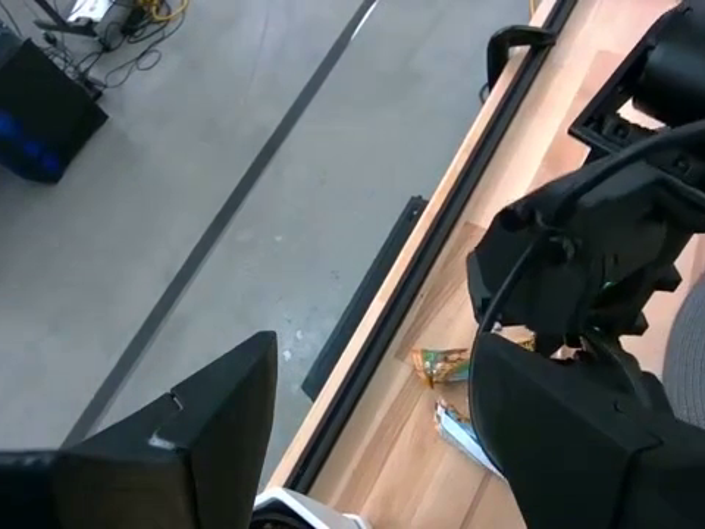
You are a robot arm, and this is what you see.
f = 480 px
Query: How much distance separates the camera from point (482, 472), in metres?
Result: Point (482, 472) sits about 0.422 m away.
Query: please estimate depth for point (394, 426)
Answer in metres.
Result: About 0.461 m.
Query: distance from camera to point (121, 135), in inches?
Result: Roughly 89.8 in from the viewpoint.
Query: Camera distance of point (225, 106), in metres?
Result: 2.131 m, roughly.
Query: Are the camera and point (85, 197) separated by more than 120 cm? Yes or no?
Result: yes
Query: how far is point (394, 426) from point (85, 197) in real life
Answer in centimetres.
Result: Just about 217.4 cm.
